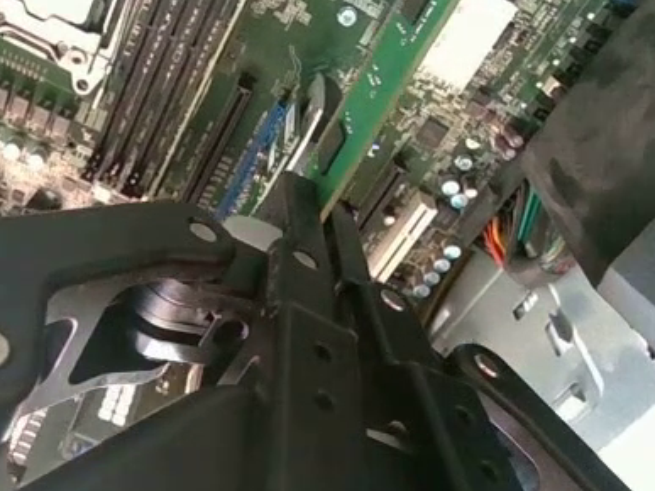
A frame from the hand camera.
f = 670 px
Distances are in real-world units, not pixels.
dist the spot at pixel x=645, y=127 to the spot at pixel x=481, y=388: 149 mm.
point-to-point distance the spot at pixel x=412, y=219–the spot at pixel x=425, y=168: 26 mm.
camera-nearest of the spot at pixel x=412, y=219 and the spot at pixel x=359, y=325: The spot at pixel x=359, y=325.
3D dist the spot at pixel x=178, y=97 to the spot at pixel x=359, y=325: 208 mm.
